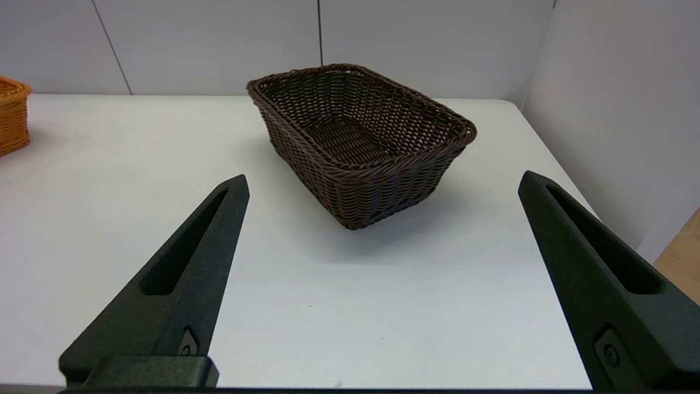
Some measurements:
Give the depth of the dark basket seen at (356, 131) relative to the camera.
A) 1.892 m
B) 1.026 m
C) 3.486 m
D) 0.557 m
D
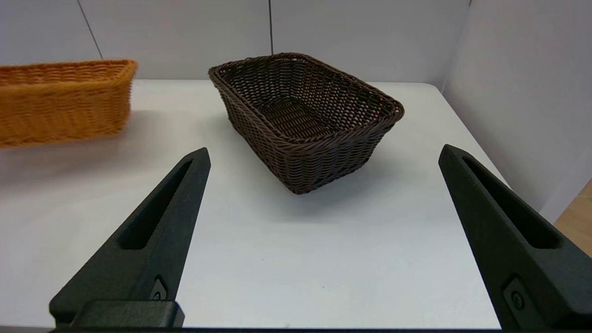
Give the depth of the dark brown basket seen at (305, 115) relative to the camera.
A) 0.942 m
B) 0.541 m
B
